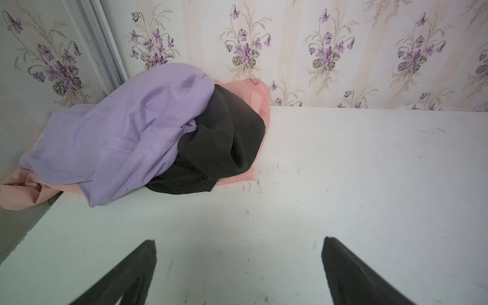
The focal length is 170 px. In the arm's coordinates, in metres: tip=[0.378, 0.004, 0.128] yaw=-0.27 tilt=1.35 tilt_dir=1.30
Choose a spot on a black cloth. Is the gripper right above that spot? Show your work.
Black cloth: pixel (217, 150)
Where the gripper would land: below the image
Error right in the image ~ -0.025 m
Error up in the image ~ 0.108 m
Image right, in the arm's axes = (cos(yaw), sin(yaw)) = (cos(-0.27), sin(-0.27)) = (0.964, -0.267)
Image up, in the arm's axes = (-sin(yaw), cos(yaw)) = (0.267, 0.964)
Move = error right * image right + error up * image up = -0.025 * (0.964, -0.267) + 0.108 * (0.267, 0.964) = (0.005, 0.111) m
New position = tip + move = (0.378, 0.004) + (0.005, 0.111) = (0.383, 0.115) m
Length of the move = sqrt(0.005**2 + 0.111**2) = 0.111 m
Lined up (within 0.02 m)? 0.111 >= 0.02, so no
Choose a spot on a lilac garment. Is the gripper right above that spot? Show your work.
Lilac garment: pixel (105, 146)
Where the gripper would land: below the image
Error right in the image ~ -0.178 m
Error up in the image ~ 0.141 m
Image right, in the arm's axes = (cos(yaw), sin(yaw)) = (cos(-0.27), sin(-0.27)) = (0.964, -0.267)
Image up, in the arm's axes = (-sin(yaw), cos(yaw)) = (0.267, 0.964)
Move = error right * image right + error up * image up = -0.178 * (0.964, -0.267) + 0.141 * (0.267, 0.964) = (-0.134, 0.183) m
New position = tip + move = (0.378, 0.004) + (-0.134, 0.183) = (0.244, 0.187) m
Length of the move = sqrt((-0.134)**2 + 0.183**2) = 0.227 m
Lined up (within 0.02 m)? 0.227 >= 0.02, so no
